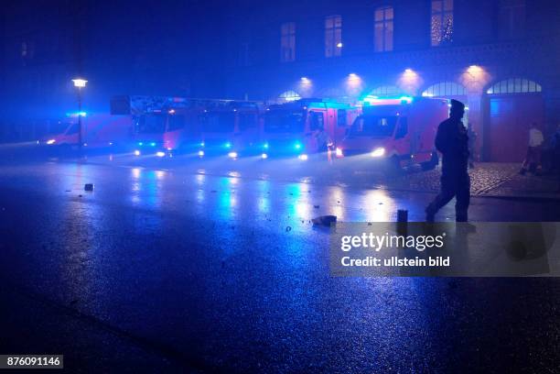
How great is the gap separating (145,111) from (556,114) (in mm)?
19934

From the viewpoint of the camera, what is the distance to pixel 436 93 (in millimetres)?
28969

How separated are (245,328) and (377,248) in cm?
353

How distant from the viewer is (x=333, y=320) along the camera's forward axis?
16.3ft

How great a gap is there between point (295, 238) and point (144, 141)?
21.5m

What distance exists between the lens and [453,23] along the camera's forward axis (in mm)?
27953

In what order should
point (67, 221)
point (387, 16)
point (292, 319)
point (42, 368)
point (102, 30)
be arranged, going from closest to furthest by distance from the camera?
point (42, 368), point (292, 319), point (67, 221), point (387, 16), point (102, 30)

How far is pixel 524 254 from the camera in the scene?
7.30 meters

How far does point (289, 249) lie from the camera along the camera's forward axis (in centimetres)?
778

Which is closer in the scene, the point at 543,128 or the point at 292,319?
the point at 292,319

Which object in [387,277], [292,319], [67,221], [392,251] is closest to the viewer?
[292,319]

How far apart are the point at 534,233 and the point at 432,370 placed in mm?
5735

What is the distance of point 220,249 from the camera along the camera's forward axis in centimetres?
786

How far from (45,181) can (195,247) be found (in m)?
12.1

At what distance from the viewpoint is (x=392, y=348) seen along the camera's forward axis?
4293 mm

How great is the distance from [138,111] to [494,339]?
25653mm

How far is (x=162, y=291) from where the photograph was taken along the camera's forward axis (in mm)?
5895

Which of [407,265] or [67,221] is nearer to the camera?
[407,265]

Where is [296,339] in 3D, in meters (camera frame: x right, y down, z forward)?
(0.13, 1.28, 4.52)

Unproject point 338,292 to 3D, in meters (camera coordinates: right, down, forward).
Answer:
(0.63, 1.14, 5.79)

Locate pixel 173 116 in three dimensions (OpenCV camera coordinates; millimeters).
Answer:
(-5738, -3768, 28844)

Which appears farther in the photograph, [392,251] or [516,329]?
[392,251]

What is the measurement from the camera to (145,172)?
21328mm
